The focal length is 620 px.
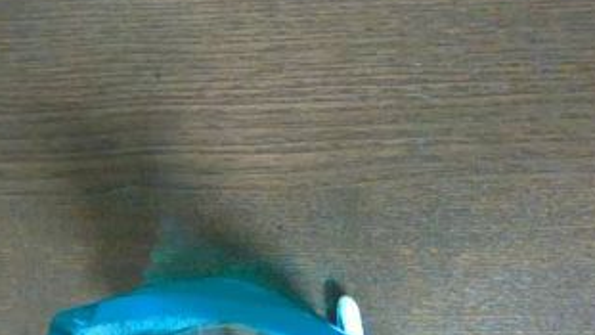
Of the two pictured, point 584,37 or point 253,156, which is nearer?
point 253,156

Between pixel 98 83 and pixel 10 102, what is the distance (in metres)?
0.040

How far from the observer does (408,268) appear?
0.259 metres

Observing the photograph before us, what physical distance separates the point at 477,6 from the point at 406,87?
47mm

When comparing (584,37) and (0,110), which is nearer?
(0,110)

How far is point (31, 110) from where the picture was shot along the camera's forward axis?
0.255 m

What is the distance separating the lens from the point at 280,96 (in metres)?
0.265

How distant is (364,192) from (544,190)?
0.071 meters

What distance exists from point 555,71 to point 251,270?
0.494 ft

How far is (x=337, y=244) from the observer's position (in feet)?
0.847

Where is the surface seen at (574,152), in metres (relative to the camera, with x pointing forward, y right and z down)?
(0.273, 0.110, -0.006)

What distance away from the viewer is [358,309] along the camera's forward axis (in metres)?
0.255

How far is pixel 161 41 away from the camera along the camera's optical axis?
26.4 cm

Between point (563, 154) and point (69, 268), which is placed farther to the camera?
point (563, 154)

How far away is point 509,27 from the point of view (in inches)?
10.99

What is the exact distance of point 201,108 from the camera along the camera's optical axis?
26.2 centimetres

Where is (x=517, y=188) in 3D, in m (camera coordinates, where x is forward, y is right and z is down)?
(0.269, 0.086, 0.008)

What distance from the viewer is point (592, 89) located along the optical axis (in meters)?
0.278

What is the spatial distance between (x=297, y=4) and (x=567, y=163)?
0.419 ft

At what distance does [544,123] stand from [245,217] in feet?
0.419

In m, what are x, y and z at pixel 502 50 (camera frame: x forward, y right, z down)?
(0.277, 0.084, -0.049)
